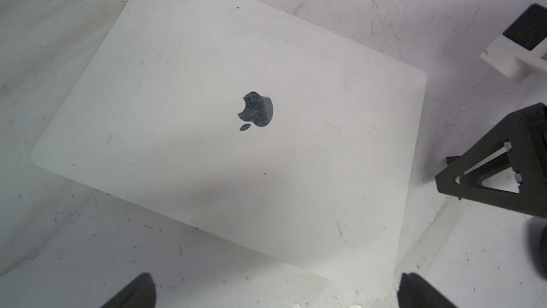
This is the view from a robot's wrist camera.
Q: Which side of the fingers is the laptop at <230, 117> on, and how far over? Use centimeters.
A: Left by 4.6cm
Q: Which side of the fingers is the apple logo at <256, 113> on, and how far over? Use centimeters.
A: Left by 2.3cm
Q: What's the along-axis gap between the gripper tips and the apple logo at <256, 113>? Use centimeters.
A: About 15.0cm
Q: camera to the laptop at <230, 117> distance pls
Use centimeters.
A: About 22.0cm
